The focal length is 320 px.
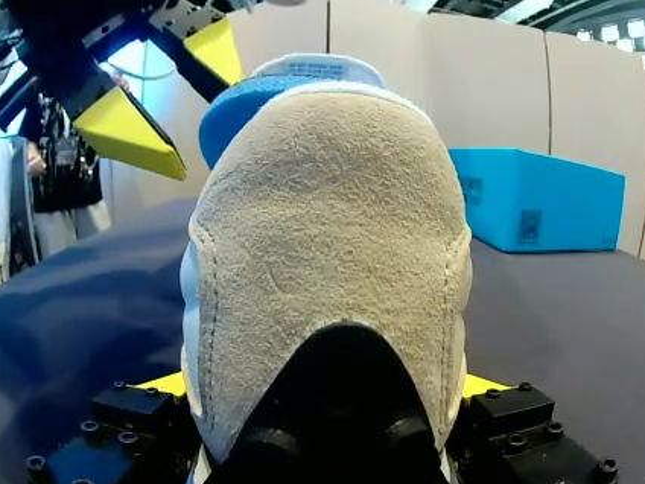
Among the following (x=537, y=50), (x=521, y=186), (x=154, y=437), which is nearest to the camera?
(x=154, y=437)

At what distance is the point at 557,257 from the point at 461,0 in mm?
5561

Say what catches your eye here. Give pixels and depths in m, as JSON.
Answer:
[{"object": "shoe", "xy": [327, 245], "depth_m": 0.068}]

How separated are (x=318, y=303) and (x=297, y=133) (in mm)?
38

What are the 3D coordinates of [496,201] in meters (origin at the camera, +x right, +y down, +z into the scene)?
(0.245, -0.059, 0.403)

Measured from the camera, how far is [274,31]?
1.535 meters

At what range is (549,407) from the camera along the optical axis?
0.064 meters

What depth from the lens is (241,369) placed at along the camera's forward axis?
0.212 ft

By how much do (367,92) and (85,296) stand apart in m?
0.291

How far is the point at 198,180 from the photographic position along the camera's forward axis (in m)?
1.915

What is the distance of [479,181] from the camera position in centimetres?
44.5

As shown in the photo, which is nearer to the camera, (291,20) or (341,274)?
(341,274)

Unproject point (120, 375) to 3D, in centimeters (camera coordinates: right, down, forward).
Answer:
(-11.4, 7.4, 14.3)

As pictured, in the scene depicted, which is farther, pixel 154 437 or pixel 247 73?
pixel 247 73

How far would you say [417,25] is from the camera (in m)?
1.567

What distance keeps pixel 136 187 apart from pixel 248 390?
2.082 m

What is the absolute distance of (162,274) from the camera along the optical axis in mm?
295

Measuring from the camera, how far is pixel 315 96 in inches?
2.85
